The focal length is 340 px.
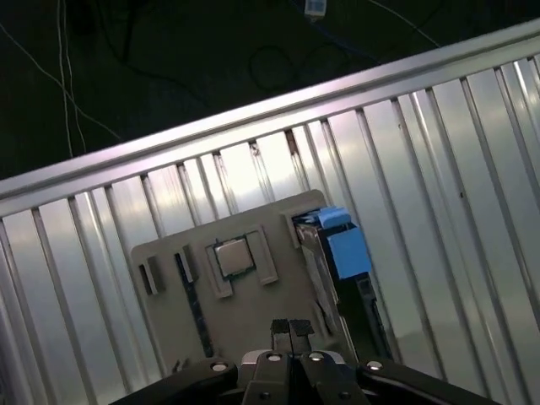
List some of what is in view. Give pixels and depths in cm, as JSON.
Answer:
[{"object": "processor chip", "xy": [234, 256], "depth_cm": 33.5}]

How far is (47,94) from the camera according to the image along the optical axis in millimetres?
1187

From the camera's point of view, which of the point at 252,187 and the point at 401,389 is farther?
the point at 252,187

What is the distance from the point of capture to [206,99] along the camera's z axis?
46.98 inches

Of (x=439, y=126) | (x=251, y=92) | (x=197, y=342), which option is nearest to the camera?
(x=197, y=342)

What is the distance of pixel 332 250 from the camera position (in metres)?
0.193

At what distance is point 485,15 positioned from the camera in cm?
123.5

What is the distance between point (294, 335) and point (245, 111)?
26.6cm

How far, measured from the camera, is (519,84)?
364 mm

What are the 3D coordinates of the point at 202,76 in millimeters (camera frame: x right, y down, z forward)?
(-232, -464, 1191)

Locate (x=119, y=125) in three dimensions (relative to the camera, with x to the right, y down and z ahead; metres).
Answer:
(-0.530, -0.289, 1.188)

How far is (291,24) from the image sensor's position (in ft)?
3.941

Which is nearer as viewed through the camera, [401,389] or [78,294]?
[401,389]

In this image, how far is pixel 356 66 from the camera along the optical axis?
1.213 meters

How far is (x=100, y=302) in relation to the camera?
0.350 metres

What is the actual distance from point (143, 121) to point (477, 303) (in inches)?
44.99

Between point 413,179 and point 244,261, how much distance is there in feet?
0.657

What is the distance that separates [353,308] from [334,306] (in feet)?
0.056
